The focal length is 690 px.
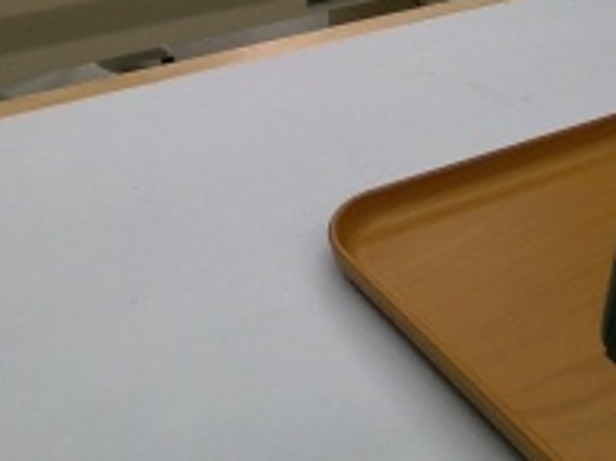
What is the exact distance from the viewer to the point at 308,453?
0.19 m

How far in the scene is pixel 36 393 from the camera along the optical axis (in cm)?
21.0

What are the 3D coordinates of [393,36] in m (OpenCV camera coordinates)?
(0.060, -0.139, 0.493)

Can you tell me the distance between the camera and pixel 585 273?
0.816ft

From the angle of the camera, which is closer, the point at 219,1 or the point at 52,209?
the point at 52,209

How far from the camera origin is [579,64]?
0.42 meters

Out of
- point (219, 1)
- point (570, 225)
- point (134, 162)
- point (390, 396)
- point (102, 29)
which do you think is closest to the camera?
point (390, 396)

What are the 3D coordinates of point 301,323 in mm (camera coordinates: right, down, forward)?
(-3, 31, 235)

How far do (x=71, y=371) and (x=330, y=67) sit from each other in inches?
11.38

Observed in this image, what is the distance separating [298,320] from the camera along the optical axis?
0.778ft

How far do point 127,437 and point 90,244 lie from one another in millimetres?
108

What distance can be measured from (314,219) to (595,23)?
1.018 ft

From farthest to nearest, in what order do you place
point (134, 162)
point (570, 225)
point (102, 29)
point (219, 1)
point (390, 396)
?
point (219, 1) → point (102, 29) → point (134, 162) → point (570, 225) → point (390, 396)

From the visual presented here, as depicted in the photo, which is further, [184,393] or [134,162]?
[134,162]

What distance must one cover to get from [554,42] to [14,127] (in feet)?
1.15

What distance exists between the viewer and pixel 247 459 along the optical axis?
0.621ft

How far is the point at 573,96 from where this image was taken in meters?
0.38

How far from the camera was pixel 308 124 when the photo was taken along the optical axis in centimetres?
37.2

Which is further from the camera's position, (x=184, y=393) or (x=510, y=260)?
(x=510, y=260)

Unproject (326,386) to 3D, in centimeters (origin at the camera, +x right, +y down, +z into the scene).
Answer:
(0.5, 4.6, 21.1)

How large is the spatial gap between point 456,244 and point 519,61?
0.708 ft

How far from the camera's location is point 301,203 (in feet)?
0.99

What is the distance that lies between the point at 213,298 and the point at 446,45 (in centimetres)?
29.4
